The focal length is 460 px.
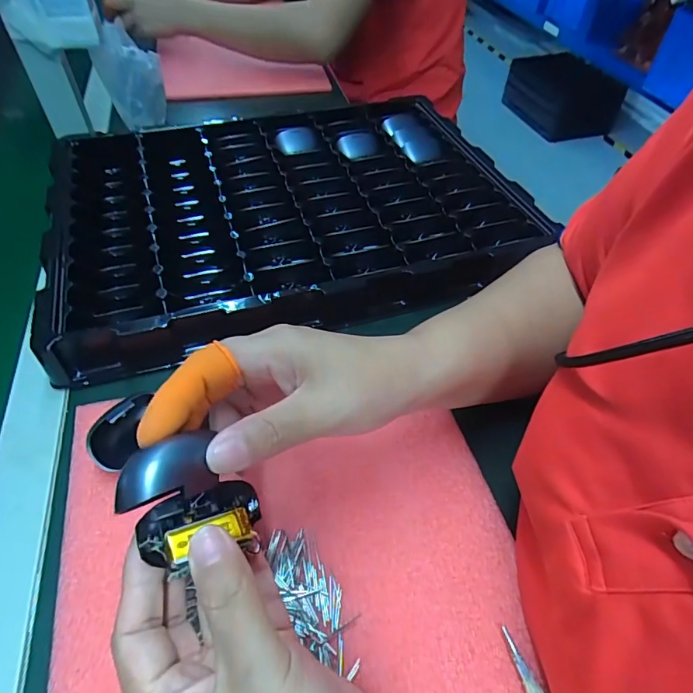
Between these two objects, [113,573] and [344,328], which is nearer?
[113,573]

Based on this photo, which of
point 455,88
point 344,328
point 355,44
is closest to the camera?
point 344,328

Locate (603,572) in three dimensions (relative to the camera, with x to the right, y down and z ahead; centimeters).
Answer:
(10.2, 9.0, 18.5)

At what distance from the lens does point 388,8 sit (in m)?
0.81

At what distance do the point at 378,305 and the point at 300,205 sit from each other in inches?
5.51

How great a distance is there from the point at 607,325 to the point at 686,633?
12.6cm

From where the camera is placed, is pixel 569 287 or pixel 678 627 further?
pixel 569 287

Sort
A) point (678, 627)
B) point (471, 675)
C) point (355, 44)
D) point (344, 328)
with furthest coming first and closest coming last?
point (355, 44)
point (344, 328)
point (471, 675)
point (678, 627)

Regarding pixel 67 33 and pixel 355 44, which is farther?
pixel 355 44

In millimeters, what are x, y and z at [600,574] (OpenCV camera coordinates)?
(102, 92, 187)

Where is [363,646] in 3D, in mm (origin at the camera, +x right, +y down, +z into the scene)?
(9, 160, 248)

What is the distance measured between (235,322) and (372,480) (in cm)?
16.4

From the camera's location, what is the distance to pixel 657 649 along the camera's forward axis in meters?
0.16

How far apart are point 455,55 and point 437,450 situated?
2.933 ft

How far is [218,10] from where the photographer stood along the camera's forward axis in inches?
29.18

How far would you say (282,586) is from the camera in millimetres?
263

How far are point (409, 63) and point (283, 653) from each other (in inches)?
42.82

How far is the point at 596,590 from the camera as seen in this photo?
18.5 centimetres

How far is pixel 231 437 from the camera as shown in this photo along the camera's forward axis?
0.21 meters

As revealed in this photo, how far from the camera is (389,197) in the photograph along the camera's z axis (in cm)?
49.2

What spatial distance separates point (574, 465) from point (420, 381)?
0.269 feet

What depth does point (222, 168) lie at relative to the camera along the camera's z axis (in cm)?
50.7

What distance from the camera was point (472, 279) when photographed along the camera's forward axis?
0.43 m
